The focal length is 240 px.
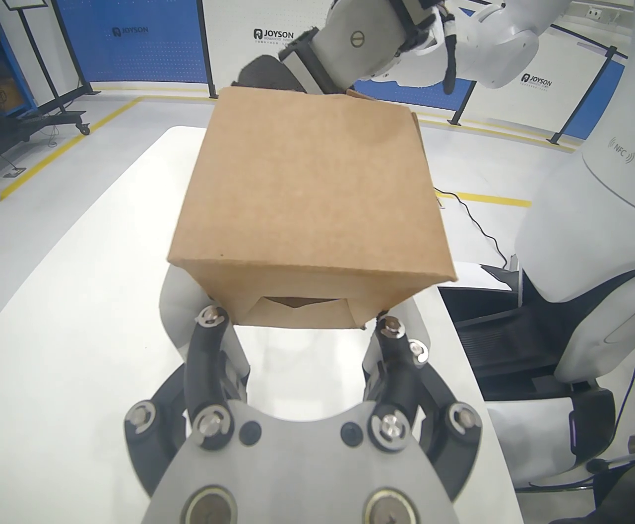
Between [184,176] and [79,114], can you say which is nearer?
[184,176]

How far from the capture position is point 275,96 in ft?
0.288

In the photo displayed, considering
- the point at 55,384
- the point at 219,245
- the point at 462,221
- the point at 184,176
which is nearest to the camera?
the point at 219,245

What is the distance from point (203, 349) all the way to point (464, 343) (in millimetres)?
788

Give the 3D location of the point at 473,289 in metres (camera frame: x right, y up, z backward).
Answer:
(0.505, -0.067, -0.690)

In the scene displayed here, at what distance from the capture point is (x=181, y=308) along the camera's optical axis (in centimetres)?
9.6

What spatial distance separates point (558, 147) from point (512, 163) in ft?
4.394

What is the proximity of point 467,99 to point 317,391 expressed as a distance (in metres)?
3.707

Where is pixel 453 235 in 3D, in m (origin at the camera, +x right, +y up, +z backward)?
(0.924, 0.191, -1.433)

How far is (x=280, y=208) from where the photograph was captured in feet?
0.231

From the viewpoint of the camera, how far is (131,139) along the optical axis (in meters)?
1.899

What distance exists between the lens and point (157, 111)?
235.3cm

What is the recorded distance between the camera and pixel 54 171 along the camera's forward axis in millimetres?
1522

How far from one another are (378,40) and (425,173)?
0.113 meters

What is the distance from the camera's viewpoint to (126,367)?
0.242 meters

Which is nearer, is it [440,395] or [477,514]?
[440,395]

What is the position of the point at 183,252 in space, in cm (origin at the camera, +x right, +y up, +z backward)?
(-3.3, 0.4, -6.5)

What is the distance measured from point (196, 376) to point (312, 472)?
0.143 ft

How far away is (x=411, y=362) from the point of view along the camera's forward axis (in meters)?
0.083

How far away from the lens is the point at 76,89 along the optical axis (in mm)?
2473

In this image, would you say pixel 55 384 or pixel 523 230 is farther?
pixel 523 230

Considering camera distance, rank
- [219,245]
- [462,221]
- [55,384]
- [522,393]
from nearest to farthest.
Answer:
[219,245], [55,384], [522,393], [462,221]

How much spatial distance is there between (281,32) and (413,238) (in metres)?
3.204
